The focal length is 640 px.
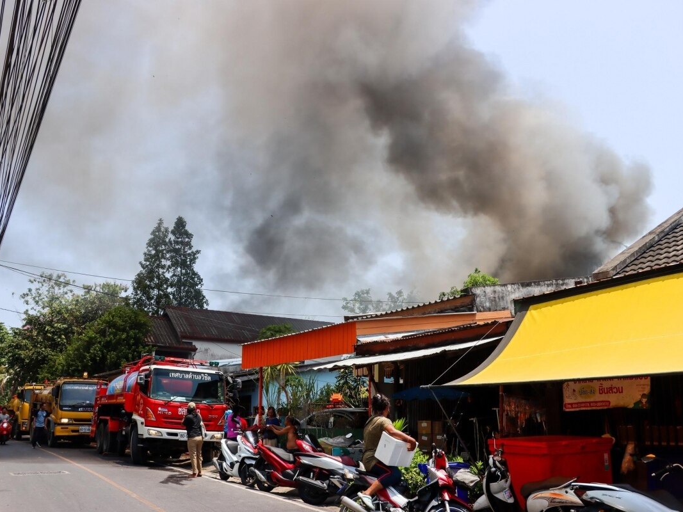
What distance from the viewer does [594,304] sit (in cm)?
849

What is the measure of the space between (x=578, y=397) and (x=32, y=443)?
2028 centimetres

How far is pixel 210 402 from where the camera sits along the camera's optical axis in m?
16.6

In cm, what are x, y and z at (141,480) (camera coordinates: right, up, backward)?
(-391, -440, -1260)

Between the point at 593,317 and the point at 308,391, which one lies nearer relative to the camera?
the point at 593,317

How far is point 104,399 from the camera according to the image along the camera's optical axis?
19896 mm

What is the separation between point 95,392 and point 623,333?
20.0 m

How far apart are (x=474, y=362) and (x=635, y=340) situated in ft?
21.3

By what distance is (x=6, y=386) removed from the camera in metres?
46.8

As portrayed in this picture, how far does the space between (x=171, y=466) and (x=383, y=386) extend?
227 inches

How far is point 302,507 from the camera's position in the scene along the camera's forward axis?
9.98 meters

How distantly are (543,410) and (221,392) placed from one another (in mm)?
9194

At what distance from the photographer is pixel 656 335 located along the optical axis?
6832mm

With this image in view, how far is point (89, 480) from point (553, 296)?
30.2ft

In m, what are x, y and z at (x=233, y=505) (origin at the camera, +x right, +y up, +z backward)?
(-1.65, -3.80, -9.80)

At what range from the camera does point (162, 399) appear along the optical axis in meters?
15.9

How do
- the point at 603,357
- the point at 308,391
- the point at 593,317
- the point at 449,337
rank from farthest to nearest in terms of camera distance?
the point at 308,391 > the point at 449,337 > the point at 593,317 > the point at 603,357

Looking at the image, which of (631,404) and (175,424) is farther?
(175,424)

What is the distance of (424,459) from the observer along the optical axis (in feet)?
36.7

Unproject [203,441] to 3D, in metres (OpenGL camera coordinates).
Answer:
(-3.41, -4.59, -15.96)

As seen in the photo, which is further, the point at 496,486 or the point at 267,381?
the point at 267,381

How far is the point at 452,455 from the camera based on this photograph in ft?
41.2

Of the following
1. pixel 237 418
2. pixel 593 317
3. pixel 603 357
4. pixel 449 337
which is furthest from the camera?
pixel 237 418
